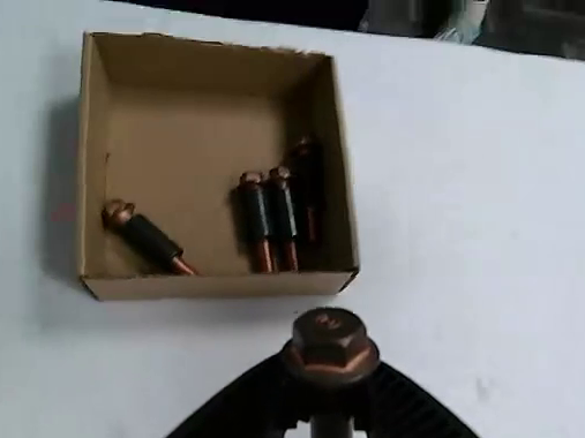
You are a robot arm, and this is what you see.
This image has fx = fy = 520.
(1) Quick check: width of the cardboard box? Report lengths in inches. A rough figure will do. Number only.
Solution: 6
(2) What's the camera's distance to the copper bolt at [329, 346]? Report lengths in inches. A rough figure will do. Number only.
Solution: 5
